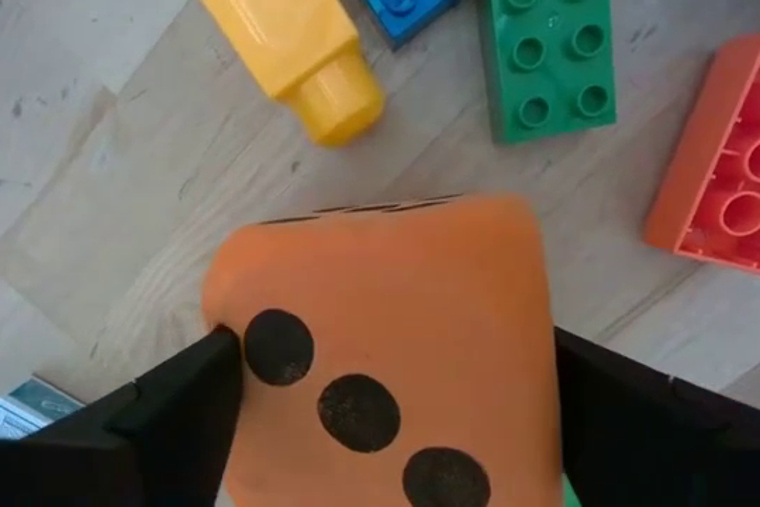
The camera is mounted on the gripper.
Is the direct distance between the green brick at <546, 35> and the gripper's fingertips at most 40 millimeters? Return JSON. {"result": false}
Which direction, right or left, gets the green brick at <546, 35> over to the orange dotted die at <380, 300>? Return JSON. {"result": "left"}
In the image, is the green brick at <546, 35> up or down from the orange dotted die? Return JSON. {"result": "up"}
